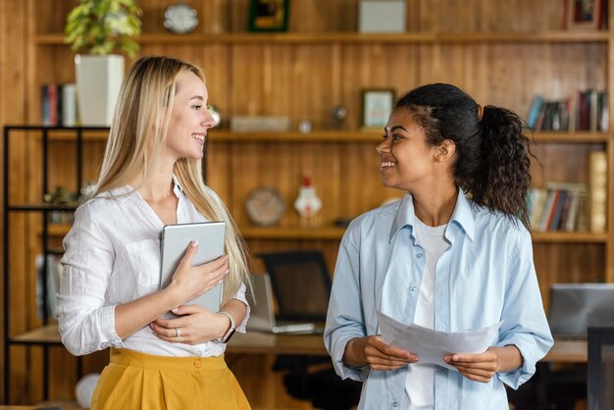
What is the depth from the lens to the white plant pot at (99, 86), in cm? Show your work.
Edge pixels: (99, 55), (99, 126)
Real span across the view ≈ 29.1 cm
Span in the image = 126 - 55 = 71 px
Focal length ≈ 920 px
Distance from the camera = focal length × real span / span in the image = 920 × 29.1 / 71 = 377.1 cm
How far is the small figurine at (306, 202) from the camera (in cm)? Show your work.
Edge pixels: (308, 174), (302, 225)
Real span across the view ≈ 27.7 cm
Span in the image = √((308 - 302)² + (225 - 174)²) = 51 px
Distance from the camera = focal length × real span / span in the image = 920 × 27.7 / 51 = 499.7 cm
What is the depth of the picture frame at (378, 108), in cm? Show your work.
Edge pixels: (378, 89), (378, 128)
Real span across the view ≈ 21.1 cm
Span in the image = 128 - 89 = 39 px
Distance from the camera = focal length × real span / span in the image = 920 × 21.1 / 39 = 497.7 cm
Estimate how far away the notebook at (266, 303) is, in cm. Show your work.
Edge pixels: (247, 325), (316, 326)
Real span across the view ≈ 29.2 cm
Span in the image = √((316 - 247)² + (326 - 325)²) = 69 px
Distance from the camera = focal length × real span / span in the image = 920 × 29.2 / 69 = 389.3 cm
